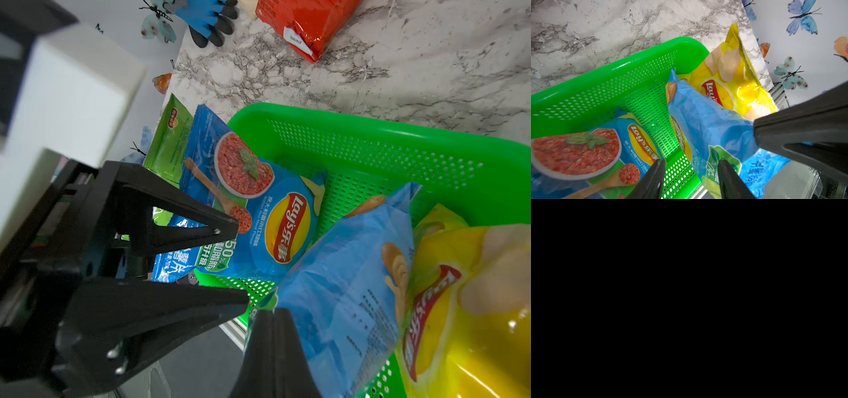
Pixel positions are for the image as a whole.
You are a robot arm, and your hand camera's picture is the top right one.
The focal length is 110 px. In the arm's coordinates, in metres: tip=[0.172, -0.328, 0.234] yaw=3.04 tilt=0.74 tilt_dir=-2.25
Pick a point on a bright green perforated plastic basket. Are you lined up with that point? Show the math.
Bright green perforated plastic basket: at (633, 60)
Where the gripper would land, going straight down: (654, 133)
Offset right in the image ≈ -0.052 m
Offset up in the image ≈ 0.129 m
Image right, in the arm's axes = (cos(yaw), sin(yaw)) = (cos(3.04), sin(3.04)) = (-0.995, 0.101)
Image up, in the arm's axes = (-sin(yaw), cos(yaw)) = (-0.101, -0.995)
Move = offset right × image right + offset up × image up = -0.052 × (-0.995, 0.101) + 0.129 × (-0.101, -0.995) = (0.039, -0.134) m
New position = tip + move = (0.172, -0.328) + (0.039, -0.134) = (0.211, -0.462) m
Length of the move = √(0.039² + (-0.134)²) = 0.140 m
Lined up (within 0.02 m)? 0.140 ≥ 0.02, so no
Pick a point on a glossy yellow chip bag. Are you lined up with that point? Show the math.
Glossy yellow chip bag: at (728, 74)
Where the gripper would land, going straight down: (654, 133)
Offset right in the image ≈ 0.061 m
Offset up in the image ≈ 0.090 m
Image right, in the arm's axes = (cos(yaw), sin(yaw)) = (cos(3.04), sin(3.04)) = (-0.995, 0.101)
Image up, in the arm's axes = (-sin(yaw), cos(yaw)) = (-0.101, -0.995)
Move = offset right × image right + offset up × image up = 0.061 × (-0.995, 0.101) + 0.090 × (-0.101, -0.995) = (-0.070, -0.083) m
New position = tip + move = (0.172, -0.328) + (-0.070, -0.083) = (0.102, -0.411) m
Length of the move = √((-0.070)² + (-0.083)²) = 0.109 m
Lined up (within 0.02 m)? 0.109 ≥ 0.02, so no
